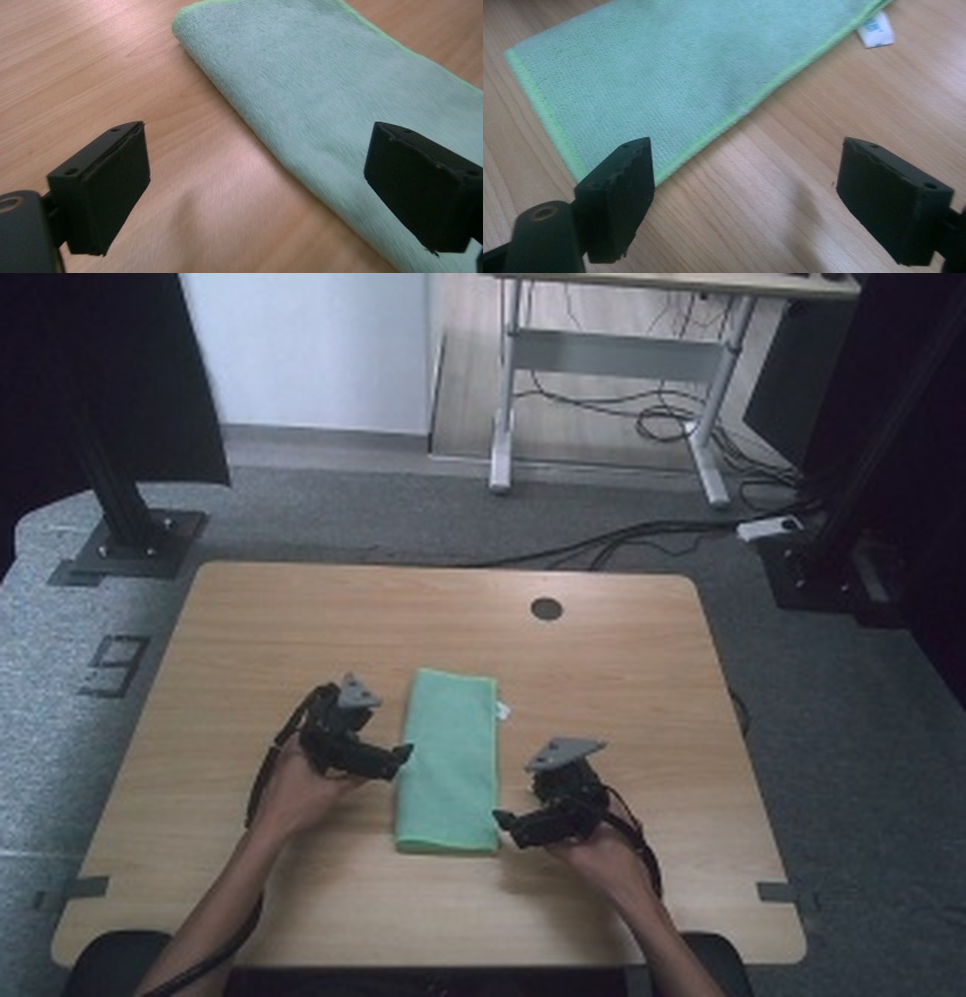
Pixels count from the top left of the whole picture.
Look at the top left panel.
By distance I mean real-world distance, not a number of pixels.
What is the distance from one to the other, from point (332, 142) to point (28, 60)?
8.54 inches

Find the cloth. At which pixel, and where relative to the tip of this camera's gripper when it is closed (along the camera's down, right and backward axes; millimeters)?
(342, 96), offset (-26, 51, -39)

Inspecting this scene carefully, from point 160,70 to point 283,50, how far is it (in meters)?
0.086

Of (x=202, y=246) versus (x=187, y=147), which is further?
(x=187, y=147)

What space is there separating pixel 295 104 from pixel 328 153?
0.035 m

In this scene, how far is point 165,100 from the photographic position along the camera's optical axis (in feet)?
0.528

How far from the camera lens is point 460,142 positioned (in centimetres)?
13.8

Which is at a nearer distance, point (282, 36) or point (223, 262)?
point (223, 262)

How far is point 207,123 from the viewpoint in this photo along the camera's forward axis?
0.153 m

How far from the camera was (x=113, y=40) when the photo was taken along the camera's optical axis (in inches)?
7.34

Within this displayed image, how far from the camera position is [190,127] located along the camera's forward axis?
0.499 ft

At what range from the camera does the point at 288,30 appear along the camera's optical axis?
0.174m

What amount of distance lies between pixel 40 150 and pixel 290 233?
0.151 m

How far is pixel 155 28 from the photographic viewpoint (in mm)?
192

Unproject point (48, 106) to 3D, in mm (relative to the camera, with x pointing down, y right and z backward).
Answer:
(-20, -126, -160)

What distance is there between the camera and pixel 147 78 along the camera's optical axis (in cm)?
16.9

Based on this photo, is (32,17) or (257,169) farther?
(32,17)

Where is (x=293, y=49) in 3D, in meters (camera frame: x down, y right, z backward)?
(-0.059, 0.035, -0.166)
